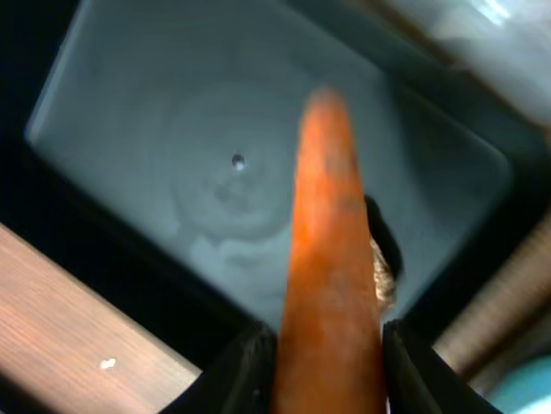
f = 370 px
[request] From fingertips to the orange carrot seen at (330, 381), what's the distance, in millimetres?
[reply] about 19 millimetres
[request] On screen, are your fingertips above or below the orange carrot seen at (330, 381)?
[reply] above
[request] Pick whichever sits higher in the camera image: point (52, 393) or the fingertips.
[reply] the fingertips
